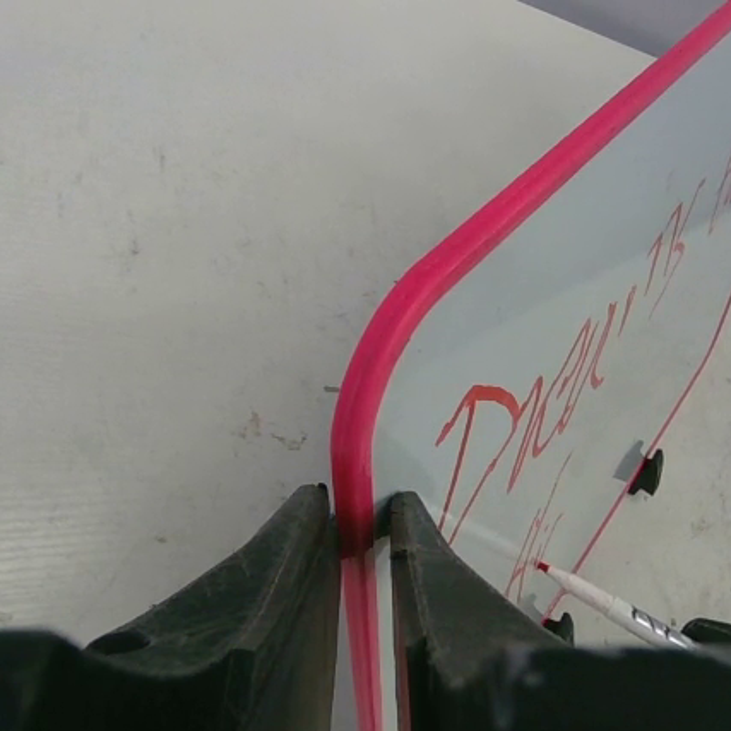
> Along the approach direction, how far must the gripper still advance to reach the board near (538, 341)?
about 50 mm
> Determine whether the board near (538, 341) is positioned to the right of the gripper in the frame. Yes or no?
yes
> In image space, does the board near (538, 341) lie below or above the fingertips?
above
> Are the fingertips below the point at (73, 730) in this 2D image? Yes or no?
no
